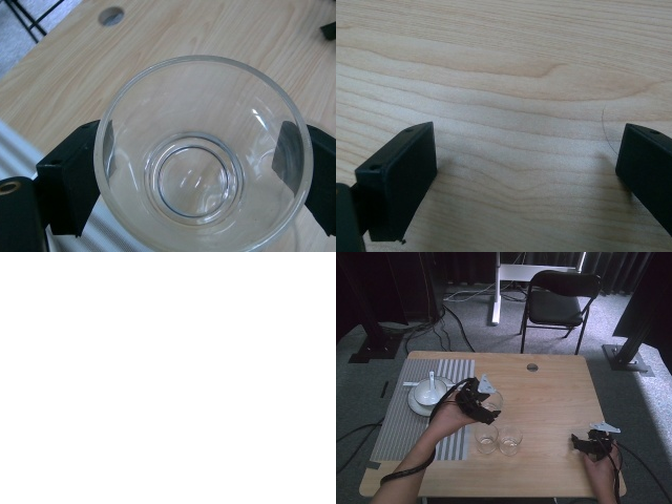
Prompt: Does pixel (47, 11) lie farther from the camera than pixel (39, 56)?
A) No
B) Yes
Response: B) Yes

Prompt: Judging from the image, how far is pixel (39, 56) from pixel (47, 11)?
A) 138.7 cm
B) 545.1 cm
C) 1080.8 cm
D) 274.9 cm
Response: A) 138.7 cm

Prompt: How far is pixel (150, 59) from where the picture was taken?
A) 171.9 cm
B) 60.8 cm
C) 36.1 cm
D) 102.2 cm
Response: C) 36.1 cm

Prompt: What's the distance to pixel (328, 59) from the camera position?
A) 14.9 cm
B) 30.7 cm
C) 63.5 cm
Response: B) 30.7 cm

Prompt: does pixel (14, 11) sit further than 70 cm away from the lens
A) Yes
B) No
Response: A) Yes

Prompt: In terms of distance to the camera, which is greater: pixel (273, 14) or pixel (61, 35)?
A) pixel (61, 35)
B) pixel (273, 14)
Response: A) pixel (61, 35)

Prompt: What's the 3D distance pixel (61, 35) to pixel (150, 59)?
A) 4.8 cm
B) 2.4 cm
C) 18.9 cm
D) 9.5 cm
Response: C) 18.9 cm

